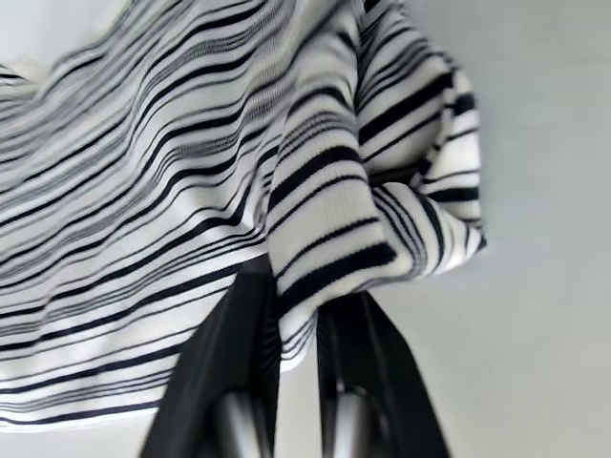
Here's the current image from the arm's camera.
How far away does the spot at (223, 169) sit from the point where this was shot in cm? Round it. Answer in JSON.
Answer:
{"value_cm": 14}
Looking at this photo, what's the depth of the spot at (195, 95) in cm? Round it. Answer in JSON.
Answer:
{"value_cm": 15}
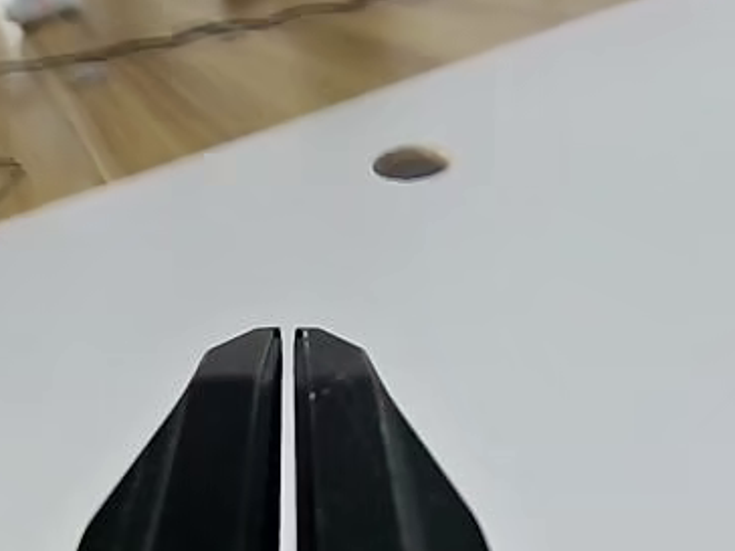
How far away does the spot at (213, 382) sit from the point where this was shot in cm? Round it. Answer in JSON.
Answer:
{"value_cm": 7}
Looking at this photo, what's the depth of the spot at (423, 481) in cm? Round it. Answer in JSON.
Answer:
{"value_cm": 6}
